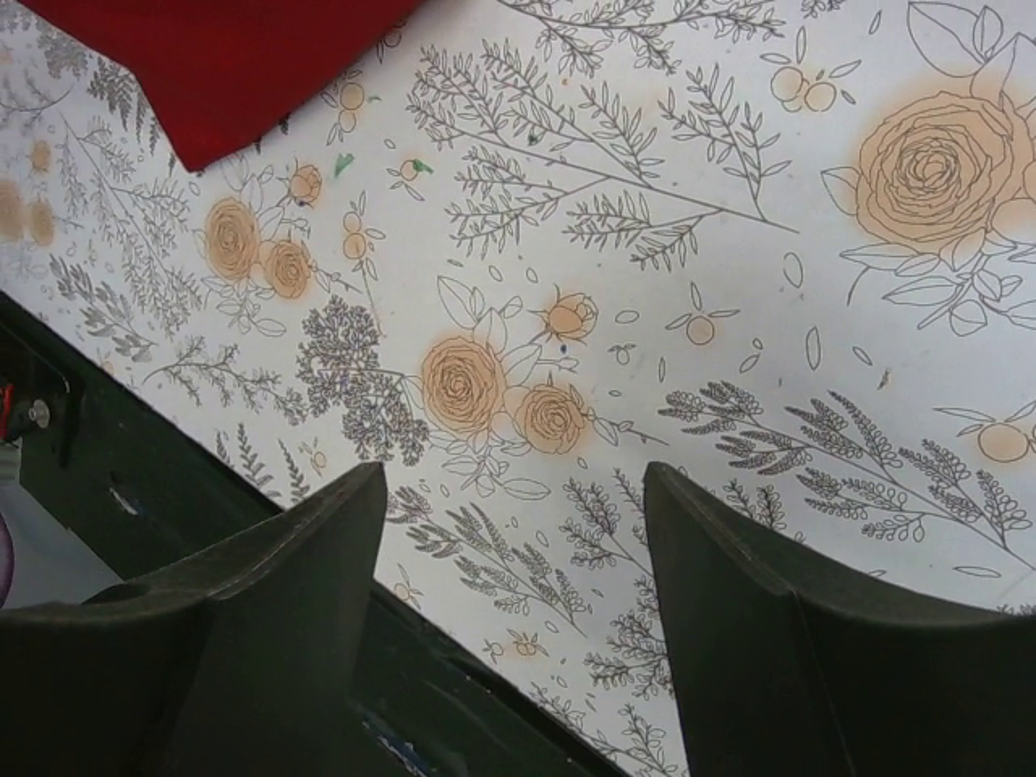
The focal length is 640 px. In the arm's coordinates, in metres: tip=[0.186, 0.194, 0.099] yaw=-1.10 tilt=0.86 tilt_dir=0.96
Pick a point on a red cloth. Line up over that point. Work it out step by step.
Red cloth: pixel (224, 68)
Where the gripper would land: (635, 420)
Offset right in the image: about -0.162 m
Offset up in the image: about 0.135 m
Image right, in the arm's axes = (cos(yaw), sin(yaw)) = (cos(-1.10), sin(-1.10)) = (0.454, -0.891)
Image up, in the arm's axes = (-sin(yaw), cos(yaw)) = (0.891, 0.454)
Move = offset right * image right + offset up * image up = -0.162 * (0.454, -0.891) + 0.135 * (0.891, 0.454) = (0.047, 0.206) m
Target = tip + move = (0.186, 0.194) + (0.047, 0.206) = (0.233, 0.400) m
Length of the move = sqrt(0.047^2 + 0.206^2) = 0.211 m
Lined up already (within 0.02 m)? 0.211 >= 0.02, so no
